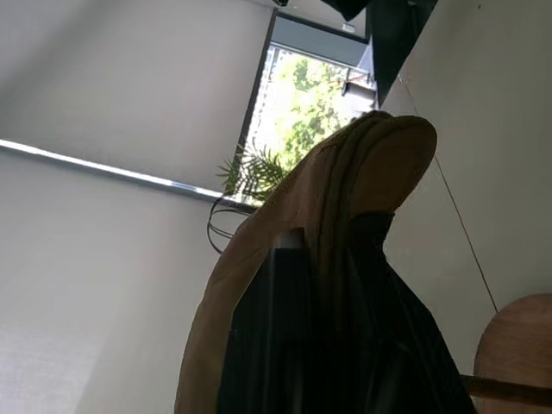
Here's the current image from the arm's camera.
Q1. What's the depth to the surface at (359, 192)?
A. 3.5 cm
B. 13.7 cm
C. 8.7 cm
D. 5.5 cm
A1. C. 8.7 cm

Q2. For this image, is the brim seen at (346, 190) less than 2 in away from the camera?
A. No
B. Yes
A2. A. No

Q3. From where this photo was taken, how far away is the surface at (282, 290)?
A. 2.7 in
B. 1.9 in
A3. A. 2.7 in

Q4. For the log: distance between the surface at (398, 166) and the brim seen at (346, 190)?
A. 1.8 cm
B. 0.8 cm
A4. A. 1.8 cm

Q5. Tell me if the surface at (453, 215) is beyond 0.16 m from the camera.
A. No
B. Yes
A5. B. Yes

